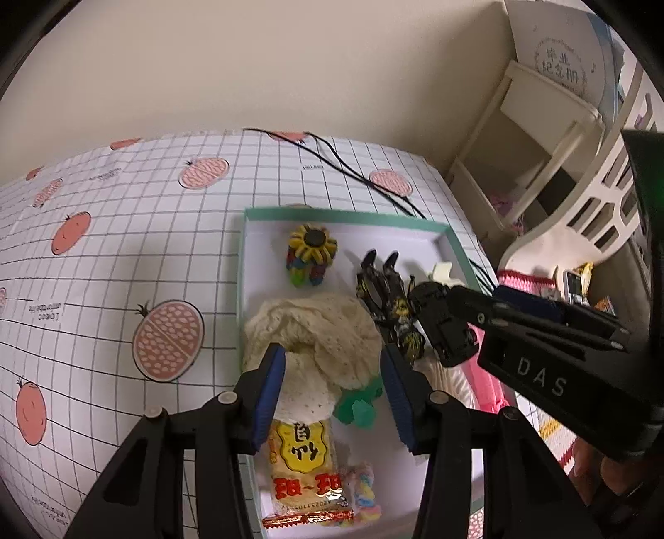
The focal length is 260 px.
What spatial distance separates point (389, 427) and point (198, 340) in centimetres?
16.3

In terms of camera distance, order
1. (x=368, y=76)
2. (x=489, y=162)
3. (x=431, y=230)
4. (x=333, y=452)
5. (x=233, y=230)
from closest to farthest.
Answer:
(x=333, y=452) < (x=233, y=230) < (x=431, y=230) < (x=368, y=76) < (x=489, y=162)

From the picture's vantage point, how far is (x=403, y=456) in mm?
162

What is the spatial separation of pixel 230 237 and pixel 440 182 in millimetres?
355

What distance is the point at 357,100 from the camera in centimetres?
35.6

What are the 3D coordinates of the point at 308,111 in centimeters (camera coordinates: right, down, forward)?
(-3.8, -30.1, 36.5)

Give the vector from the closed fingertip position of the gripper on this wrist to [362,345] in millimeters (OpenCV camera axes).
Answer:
(19, 1, 18)

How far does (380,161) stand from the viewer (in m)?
0.372

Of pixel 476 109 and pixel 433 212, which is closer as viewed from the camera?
pixel 433 212

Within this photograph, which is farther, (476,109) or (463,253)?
(476,109)

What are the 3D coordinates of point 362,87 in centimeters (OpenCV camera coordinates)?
(5.3, -33.6, 33.5)

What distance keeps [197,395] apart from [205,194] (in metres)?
0.215

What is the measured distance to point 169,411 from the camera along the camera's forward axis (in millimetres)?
143

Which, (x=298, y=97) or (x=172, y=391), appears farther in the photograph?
(x=298, y=97)

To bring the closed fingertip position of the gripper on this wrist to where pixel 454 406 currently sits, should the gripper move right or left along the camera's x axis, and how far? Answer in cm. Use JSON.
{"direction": "right", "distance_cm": 4.1}

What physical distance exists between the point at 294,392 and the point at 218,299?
0.113 m

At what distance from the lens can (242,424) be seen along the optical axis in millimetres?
67

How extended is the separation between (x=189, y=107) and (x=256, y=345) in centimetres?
41.8

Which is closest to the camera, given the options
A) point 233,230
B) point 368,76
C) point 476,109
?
point 233,230

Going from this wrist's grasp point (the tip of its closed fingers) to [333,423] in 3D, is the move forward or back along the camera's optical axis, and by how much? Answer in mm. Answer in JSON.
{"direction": "forward", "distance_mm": 36}

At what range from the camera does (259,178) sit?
11.22 inches

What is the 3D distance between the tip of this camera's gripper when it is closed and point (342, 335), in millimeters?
18

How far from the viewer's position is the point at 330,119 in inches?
15.13

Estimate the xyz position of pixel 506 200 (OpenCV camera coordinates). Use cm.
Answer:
(41.8, -20.1, 47.7)

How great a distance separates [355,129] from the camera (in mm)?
408

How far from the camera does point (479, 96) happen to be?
0.334m

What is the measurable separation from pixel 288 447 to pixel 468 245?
32.7 cm
